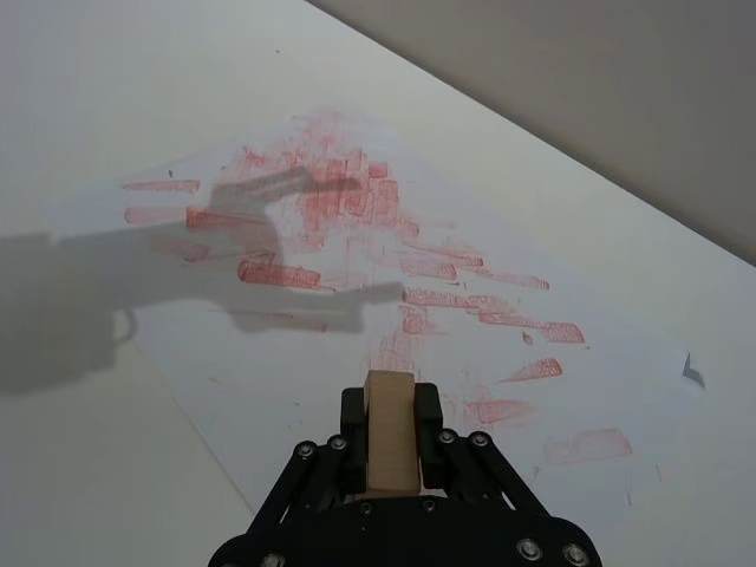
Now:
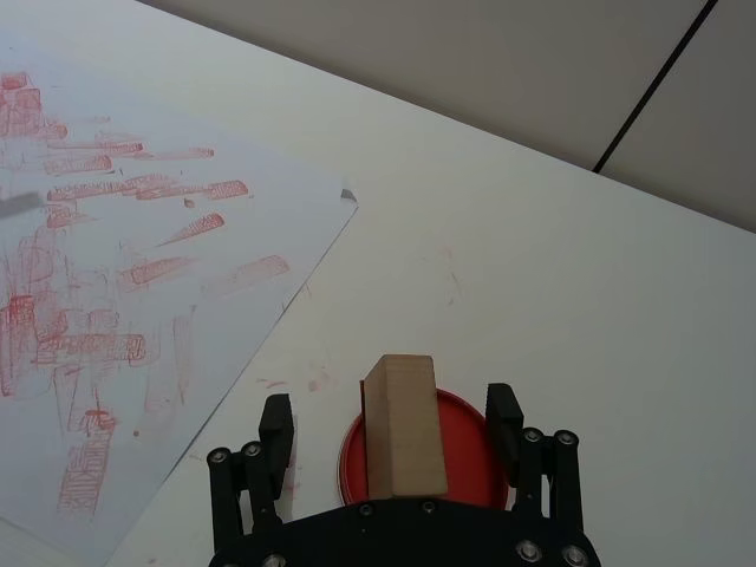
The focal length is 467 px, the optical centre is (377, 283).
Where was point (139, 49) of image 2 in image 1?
[481, 157]
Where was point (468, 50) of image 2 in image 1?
out of view
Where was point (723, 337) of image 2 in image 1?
out of view
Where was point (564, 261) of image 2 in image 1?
out of view
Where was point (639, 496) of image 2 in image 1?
out of view
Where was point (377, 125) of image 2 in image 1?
[719, 295]
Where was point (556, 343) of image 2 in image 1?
out of view
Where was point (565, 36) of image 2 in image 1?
out of view
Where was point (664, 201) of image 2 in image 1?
out of view
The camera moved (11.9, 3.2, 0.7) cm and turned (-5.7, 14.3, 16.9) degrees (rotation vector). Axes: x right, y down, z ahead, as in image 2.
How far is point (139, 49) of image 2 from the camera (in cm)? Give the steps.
Same point in image 1: (481, 157)
Lens distortion: small
Without the rotation = (481, 157) rotated by (5.7, -14.3, -16.9) degrees = (317, 100)
Disparity in x = 317 - 139 = 178 px
Pixels from centre = 317 - 377 = -60 px
Depth = (focal length × move right - pixels from centre × move ahead) / disparity = (467 × 11.9 - (-60) × 0.7) / 178 = (5557.3 - (-42)) / 178 = 5599.3 / 178 = 31.5 cm
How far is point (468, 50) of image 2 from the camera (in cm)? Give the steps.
Same point in image 1: out of view, so can't triangulate
Depth ≈ 29.1 cm
